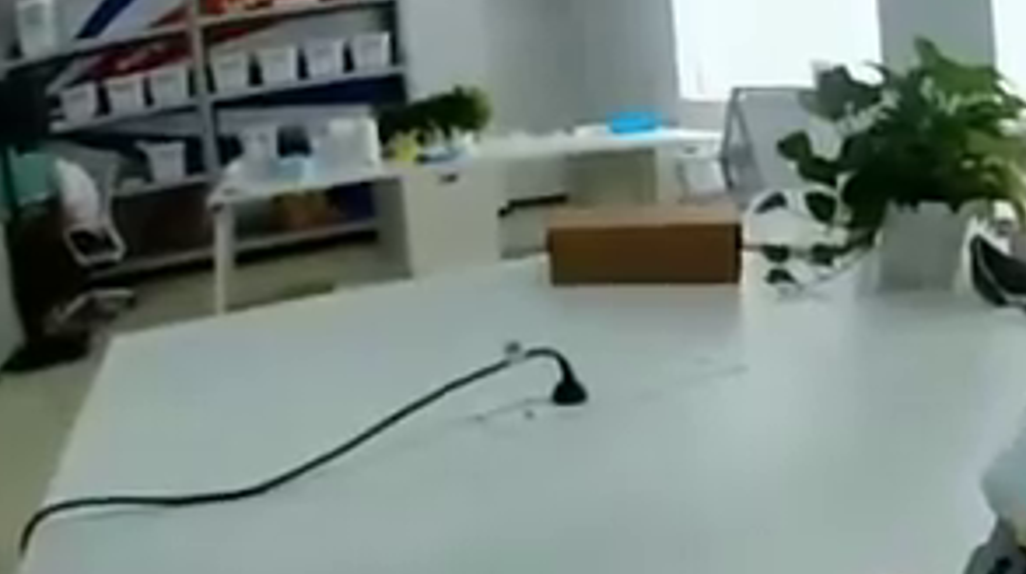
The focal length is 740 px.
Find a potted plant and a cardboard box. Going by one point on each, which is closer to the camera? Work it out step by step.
Potted plant: pixel (933, 148), depth: about 90.9 cm
Cardboard box: pixel (607, 243), depth: about 112.0 cm
Depths: 90.9 < 112.0
Closer: potted plant
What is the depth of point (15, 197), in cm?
346.4
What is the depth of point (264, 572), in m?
0.513
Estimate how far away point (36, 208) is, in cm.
363.3
